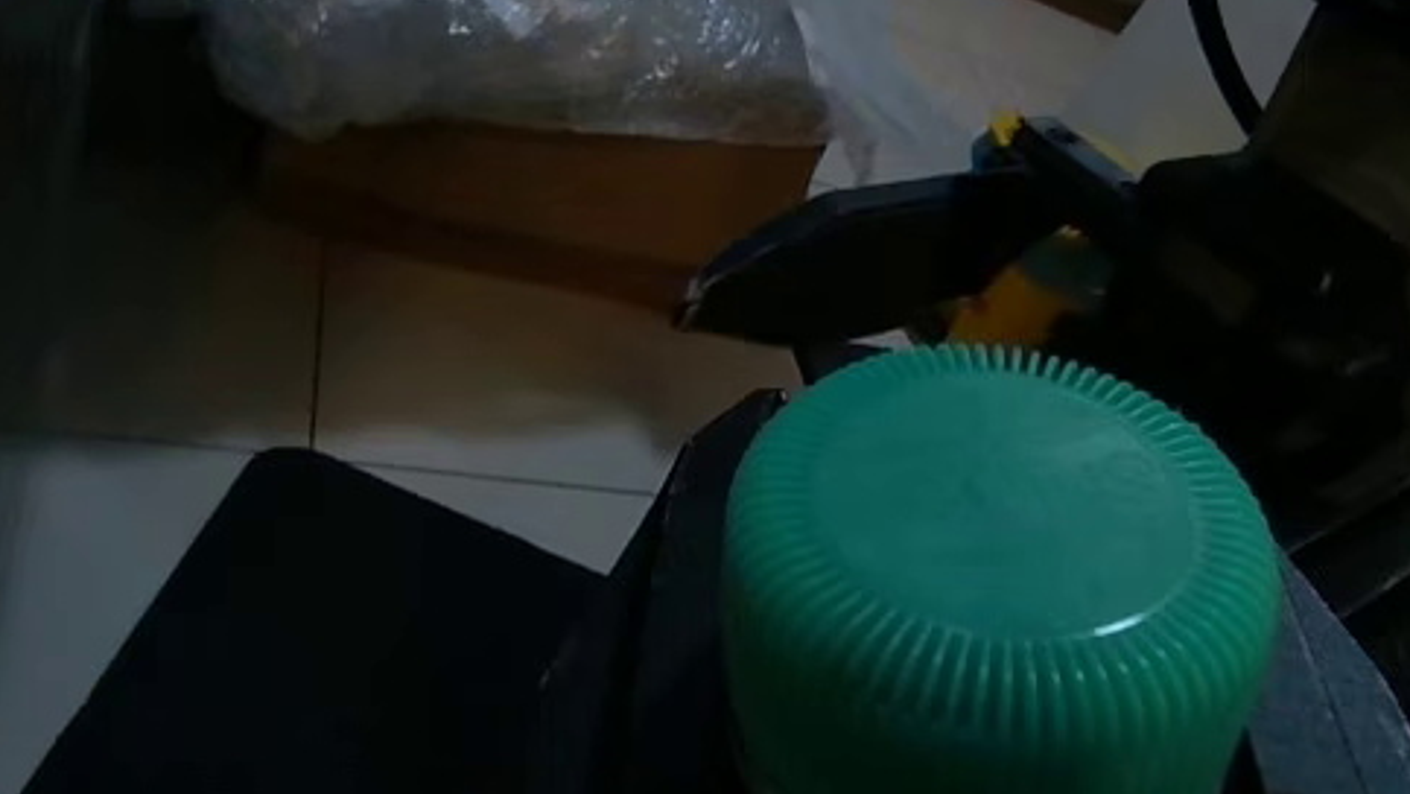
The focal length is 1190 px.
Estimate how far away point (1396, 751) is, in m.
0.07
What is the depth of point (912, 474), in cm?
6.8
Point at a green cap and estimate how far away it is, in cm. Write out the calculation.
Position in the image: (1002, 594)
Endpoints: (725, 627), (1274, 627)
Apparent size = 1274 - 725 = 549 px
Actual size: about 3.0 cm
Depth = focal length * actual size / apparent size = 1190 * 3.0 / 549 = 6.5 cm
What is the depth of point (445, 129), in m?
0.92
